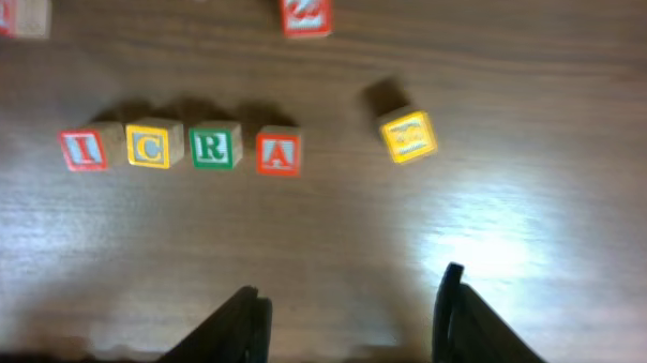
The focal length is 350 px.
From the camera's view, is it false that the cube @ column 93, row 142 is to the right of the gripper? yes
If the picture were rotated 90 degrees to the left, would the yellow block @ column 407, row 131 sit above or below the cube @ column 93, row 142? above
